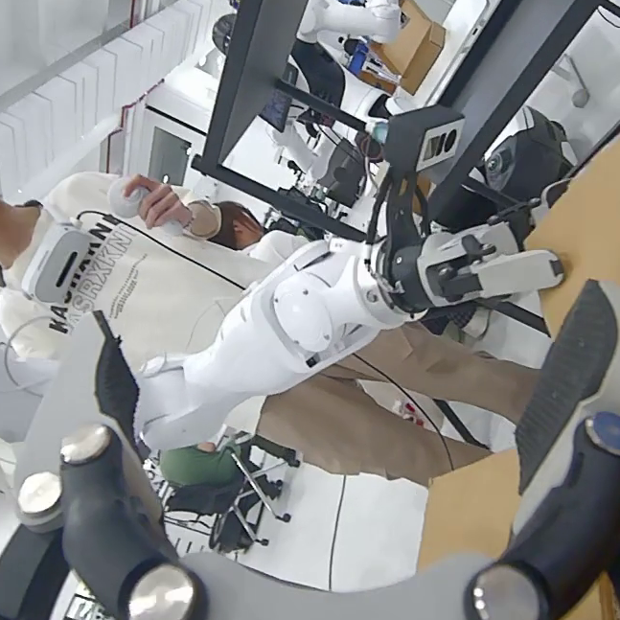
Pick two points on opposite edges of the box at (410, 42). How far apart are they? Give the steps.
Physical span ≈ 20.1 cm
Edge pixels: (392, 69), (428, 18)
Span in the image = √((428 − 392)² + (69 − 18)²) = 62 px
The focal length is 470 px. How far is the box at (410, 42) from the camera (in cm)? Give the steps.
Depth = focal length × physical span ÷ span in the image = 470 × 20.1 ÷ 62 = 152.4 cm
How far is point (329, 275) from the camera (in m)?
0.409
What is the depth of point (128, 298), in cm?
78.0
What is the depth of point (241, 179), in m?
0.687
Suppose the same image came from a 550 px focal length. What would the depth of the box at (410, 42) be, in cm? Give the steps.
Depth = focal length × physical span ÷ span in the image = 550 × 20.1 ÷ 62 = 178.3 cm
